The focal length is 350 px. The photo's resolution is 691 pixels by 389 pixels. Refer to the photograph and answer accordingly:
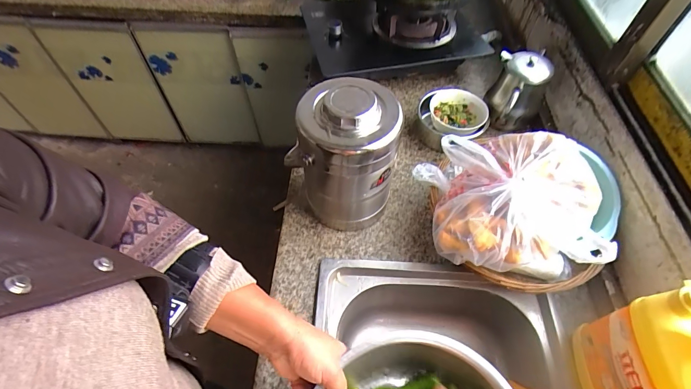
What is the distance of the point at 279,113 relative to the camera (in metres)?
1.648

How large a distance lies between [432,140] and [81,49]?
5.023ft

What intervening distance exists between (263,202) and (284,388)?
4.172ft

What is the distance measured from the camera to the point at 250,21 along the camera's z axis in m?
1.185

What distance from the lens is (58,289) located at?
174 millimetres

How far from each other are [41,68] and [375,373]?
1.905 m

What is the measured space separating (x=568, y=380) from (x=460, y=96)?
593mm

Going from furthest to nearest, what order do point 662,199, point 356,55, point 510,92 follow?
1. point 356,55
2. point 510,92
3. point 662,199

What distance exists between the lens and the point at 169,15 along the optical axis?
1249 millimetres

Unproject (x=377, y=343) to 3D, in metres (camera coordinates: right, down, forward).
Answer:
(0.038, 0.177, 0.412)

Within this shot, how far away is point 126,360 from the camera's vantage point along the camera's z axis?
0.190 meters

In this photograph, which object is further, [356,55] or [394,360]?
[356,55]

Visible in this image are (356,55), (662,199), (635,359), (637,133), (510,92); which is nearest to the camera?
(635,359)

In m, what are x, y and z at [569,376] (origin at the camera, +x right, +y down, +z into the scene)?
(0.345, 0.280, 0.535)

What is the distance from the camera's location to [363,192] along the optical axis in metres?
0.566

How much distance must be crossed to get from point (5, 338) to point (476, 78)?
3.462 ft

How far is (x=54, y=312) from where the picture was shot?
0.166 meters

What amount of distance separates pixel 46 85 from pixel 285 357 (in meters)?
1.899

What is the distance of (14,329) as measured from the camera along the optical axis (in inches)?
5.96

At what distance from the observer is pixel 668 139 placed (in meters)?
0.551

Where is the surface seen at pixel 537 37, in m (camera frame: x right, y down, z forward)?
(0.492, -0.401, 0.890)

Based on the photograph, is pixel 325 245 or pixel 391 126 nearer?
pixel 391 126
